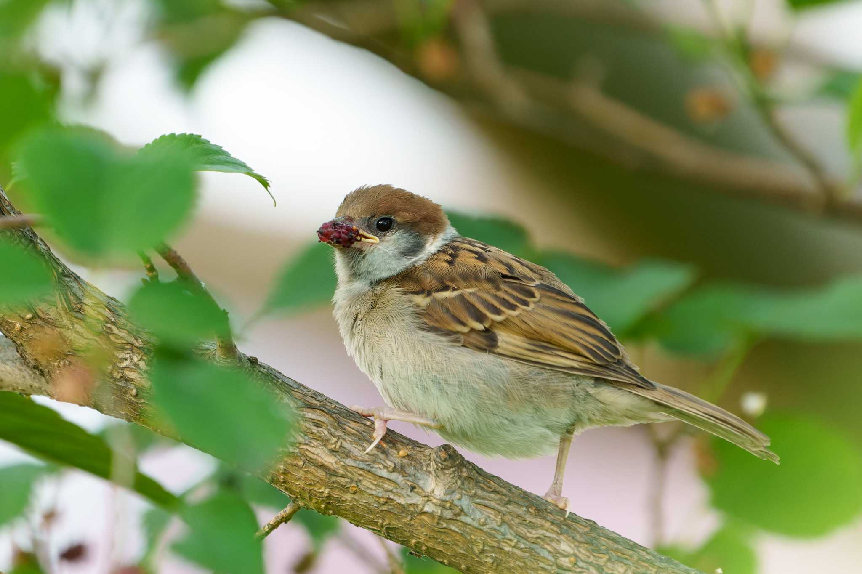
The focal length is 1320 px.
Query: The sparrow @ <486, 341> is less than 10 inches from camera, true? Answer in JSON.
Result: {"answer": false}
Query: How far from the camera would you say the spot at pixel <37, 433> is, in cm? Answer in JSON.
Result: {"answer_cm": 24.7}
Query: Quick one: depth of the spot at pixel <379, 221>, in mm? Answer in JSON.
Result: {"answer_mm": 383}
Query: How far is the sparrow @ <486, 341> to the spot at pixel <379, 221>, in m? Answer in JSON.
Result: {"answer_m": 0.065}
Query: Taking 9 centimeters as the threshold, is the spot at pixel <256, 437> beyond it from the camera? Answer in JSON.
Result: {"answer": true}
